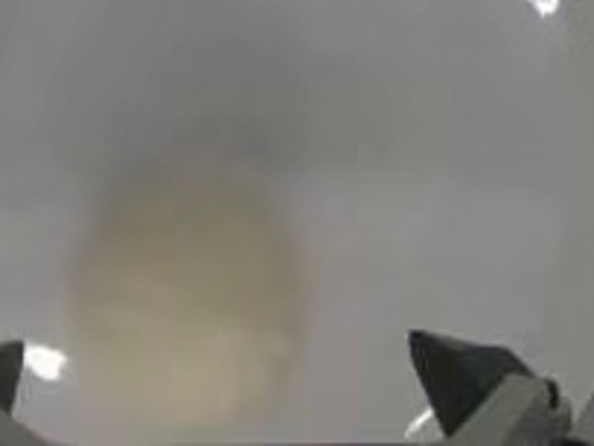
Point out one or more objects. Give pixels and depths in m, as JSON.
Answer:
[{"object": "bun", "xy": [184, 292], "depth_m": 0.332}]

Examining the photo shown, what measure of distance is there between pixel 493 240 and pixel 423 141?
4.9 centimetres

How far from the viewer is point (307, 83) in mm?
342

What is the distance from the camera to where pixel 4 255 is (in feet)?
0.989

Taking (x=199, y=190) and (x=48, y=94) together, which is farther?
(x=199, y=190)

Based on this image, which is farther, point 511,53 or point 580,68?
point 580,68

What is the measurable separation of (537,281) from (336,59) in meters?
0.121

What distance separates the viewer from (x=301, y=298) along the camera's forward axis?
0.353 meters

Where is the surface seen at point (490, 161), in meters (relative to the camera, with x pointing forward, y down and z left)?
(0.376, -0.024, -0.072)

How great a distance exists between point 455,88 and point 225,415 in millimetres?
146

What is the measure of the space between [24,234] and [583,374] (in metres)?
0.248

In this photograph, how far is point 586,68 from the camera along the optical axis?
0.404 metres

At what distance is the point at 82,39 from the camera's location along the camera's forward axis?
30.3cm

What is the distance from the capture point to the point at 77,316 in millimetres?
316

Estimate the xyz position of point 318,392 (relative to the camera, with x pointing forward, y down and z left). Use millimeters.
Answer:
(360, 61, -6)

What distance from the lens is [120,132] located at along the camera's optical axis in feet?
1.029

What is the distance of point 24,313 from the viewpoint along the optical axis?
30.8 cm

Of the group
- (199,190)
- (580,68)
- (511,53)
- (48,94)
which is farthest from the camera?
(580,68)
